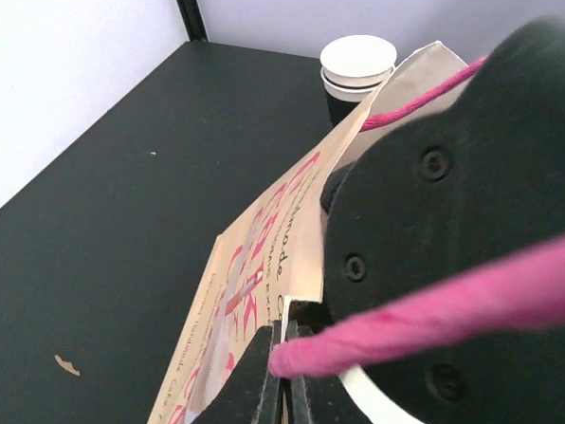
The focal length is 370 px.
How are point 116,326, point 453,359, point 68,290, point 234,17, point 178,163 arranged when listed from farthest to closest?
point 234,17 → point 178,163 → point 68,290 → point 116,326 → point 453,359

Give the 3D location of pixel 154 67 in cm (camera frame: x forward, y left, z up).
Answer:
(75.7, 26.2, 29.4)

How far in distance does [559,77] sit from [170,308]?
41.4cm

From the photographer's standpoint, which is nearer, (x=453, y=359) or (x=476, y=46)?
(x=453, y=359)

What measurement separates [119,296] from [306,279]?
0.389 m

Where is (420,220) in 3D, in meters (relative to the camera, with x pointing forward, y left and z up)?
(0.071, -0.026, -0.002)

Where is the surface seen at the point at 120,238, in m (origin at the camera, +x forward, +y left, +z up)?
(0.481, 0.210, -0.035)

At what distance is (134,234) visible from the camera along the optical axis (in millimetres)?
481

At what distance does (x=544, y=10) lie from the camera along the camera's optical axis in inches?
20.40

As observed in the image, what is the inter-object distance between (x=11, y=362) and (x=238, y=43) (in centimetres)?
69.3

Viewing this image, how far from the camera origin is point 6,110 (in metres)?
0.538

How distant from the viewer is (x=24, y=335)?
0.413 m

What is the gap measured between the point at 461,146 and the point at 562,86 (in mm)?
16

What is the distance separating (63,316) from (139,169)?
23.2 cm

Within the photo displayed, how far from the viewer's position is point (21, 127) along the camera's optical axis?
563 millimetres

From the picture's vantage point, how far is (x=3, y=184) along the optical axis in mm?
563

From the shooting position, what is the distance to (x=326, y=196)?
0.119 metres

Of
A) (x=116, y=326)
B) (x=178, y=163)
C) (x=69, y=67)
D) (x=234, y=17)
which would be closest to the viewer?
(x=116, y=326)

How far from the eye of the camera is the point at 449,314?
0.064 metres

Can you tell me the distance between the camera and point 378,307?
7.8 cm

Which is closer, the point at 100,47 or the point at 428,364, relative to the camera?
the point at 428,364

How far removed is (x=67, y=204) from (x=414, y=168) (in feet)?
1.869
